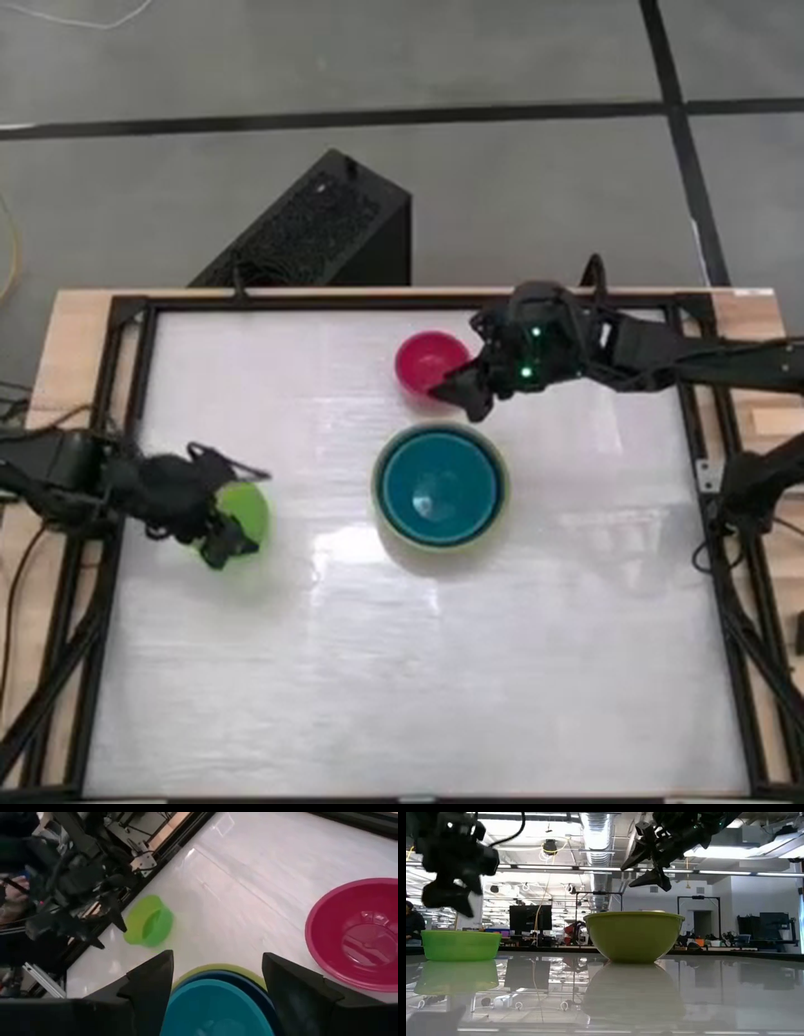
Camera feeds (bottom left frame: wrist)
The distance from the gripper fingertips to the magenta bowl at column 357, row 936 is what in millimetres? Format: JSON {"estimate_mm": 211}
